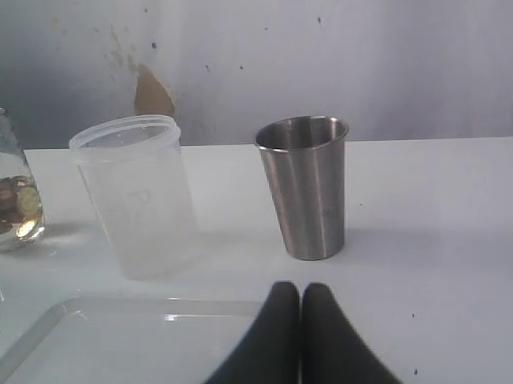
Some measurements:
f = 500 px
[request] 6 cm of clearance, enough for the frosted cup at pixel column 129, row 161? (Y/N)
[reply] N
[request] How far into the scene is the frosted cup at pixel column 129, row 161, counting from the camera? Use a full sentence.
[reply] The depth of the frosted cup at pixel column 129, row 161 is 45 cm.
